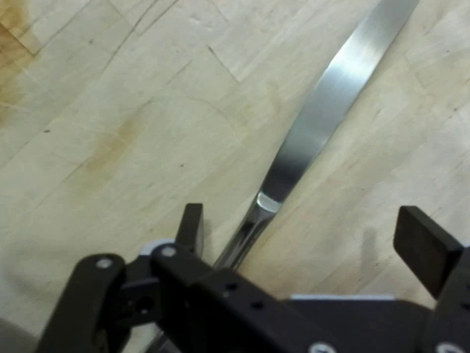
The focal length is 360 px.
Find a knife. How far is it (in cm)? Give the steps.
Location: (355, 62)
Endpoints: (295, 119), (327, 140)
Apparent span = sqrt((327 - 295)^2 + (140 - 119)^2) = 38 px
True span: about 2.1 cm
Depth = focal length * true span / apparent span = 360 * 2.1 / 38 = 19.9 cm
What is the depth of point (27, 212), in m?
0.174
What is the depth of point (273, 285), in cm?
20.7
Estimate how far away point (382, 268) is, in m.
0.218
